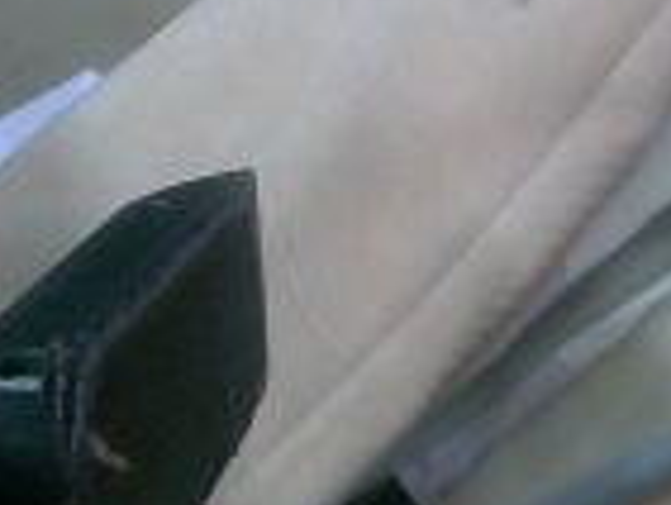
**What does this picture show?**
It is a blurry close-up of a dark, angular object in front of a broad, pale beige surface with a rounded edge.

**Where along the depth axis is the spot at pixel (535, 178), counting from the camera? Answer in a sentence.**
From the viewpoint of this photo, the spot at pixel (535, 178) is 0.183 m away.

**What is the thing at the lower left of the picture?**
It is a dark, angular, blocky object, probably part of the gripper.

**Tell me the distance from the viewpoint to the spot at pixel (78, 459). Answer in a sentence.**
The distance between the camera and the spot at pixel (78, 459) comes out to 0.069 m.

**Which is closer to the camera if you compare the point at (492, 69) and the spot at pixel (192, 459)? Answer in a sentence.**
Weighing the point at (492, 69) against the spot at pixel (192, 459) for camera distance, the nearer is the spot at pixel (192, 459).

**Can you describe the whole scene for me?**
A dark, blocky piece with a pointed corner comes in from the lower left, over a large pale beige surface that runs diagonally across the view. A grey area and a bit of something pale lilac show at the upper left, and blurred grey and whitish strips fill the lower right. The whole image is soft and out of focus.

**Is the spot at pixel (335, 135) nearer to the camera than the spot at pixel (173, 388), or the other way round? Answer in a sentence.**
Checking the spot at pixel (173, 388) against the spot at pixel (335, 135), the one with less depth is the spot at pixel (173, 388).

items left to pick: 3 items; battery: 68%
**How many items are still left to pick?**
3 items

